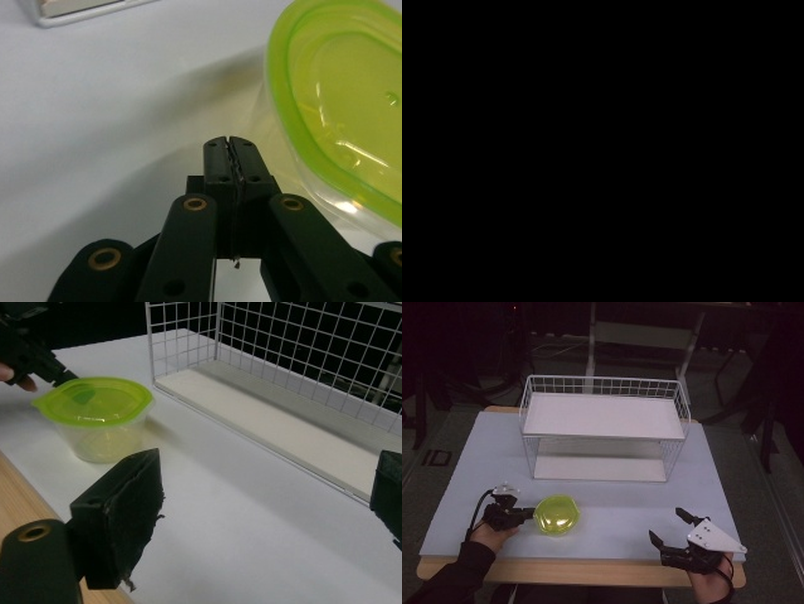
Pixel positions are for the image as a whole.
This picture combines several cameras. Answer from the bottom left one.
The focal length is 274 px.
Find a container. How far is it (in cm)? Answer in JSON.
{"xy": [99, 418], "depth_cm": 27.1}
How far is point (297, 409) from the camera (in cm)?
42.5
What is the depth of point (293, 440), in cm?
35.9
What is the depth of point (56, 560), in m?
0.051
